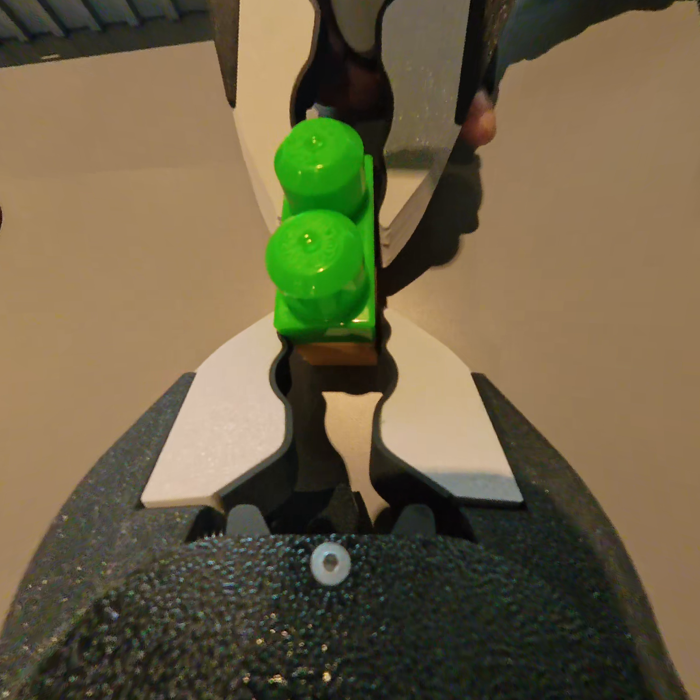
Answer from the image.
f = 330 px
<question>checking depth order, the spot at pixel (86, 441) or the spot at pixel (134, 132) nearer the camera? Tell me briefly.</question>
<answer>The spot at pixel (86, 441).</answer>
<question>Could you check if the green block at (324, 244) is closer to the camera than 20 centimeters?</question>
<answer>Yep.</answer>
<question>What distance is the orange-brown block at (339, 354) from the camera at? Tell me briefly.</question>
<answer>Maybe 12.5 centimeters.</answer>
<question>Would the spot at pixel (254, 515) be more than 4 centimeters from the camera in this shot?</question>
<answer>Yep.</answer>
<question>Which one is farther, camera-wise: the spot at pixel (452, 139) or the grey desk at (92, 332)? Tell me briefly.</question>
<answer>The grey desk at (92, 332).</answer>
<question>Which object lies further away from the lens, the spot at pixel (285, 24) or the spot at pixel (519, 325)? Answer in a sentence.</question>
<answer>The more distant is the spot at pixel (519, 325).</answer>
<question>How far back from the lens is the spot at pixel (677, 502)? Tell me briefly.</question>
<answer>Somewhere near 12.8 centimeters.</answer>
<question>Estimate, in the real 3D scene, the distance from the spot at pixel (86, 441) to the spot at pixel (254, 515). Tell me briefly.</question>
<answer>Around 15.0 centimeters.</answer>
